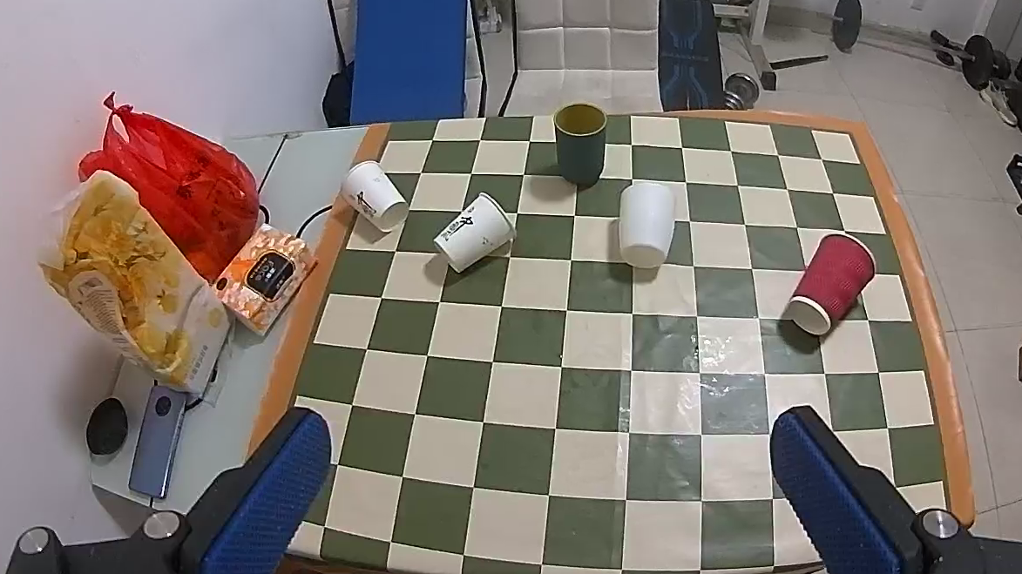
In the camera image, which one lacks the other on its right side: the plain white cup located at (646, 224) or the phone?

The plain white cup.

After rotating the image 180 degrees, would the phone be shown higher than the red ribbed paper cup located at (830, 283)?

Yes.

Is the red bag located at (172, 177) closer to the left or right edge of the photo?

Left.

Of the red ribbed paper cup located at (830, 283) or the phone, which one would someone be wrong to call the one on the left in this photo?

The red ribbed paper cup.

